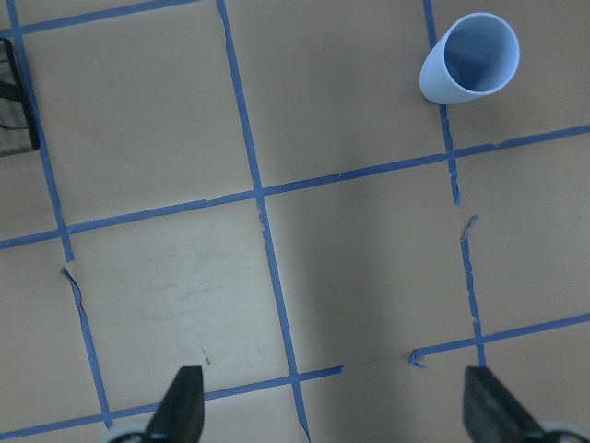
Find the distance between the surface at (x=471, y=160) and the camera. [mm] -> 524 mm
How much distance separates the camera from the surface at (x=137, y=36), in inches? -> 19.6 in
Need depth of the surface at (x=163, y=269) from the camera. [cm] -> 52.1 cm
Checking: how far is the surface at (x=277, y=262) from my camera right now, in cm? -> 52.6 cm
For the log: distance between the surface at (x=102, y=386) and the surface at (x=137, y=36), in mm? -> 425 mm
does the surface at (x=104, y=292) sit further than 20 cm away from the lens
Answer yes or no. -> Yes
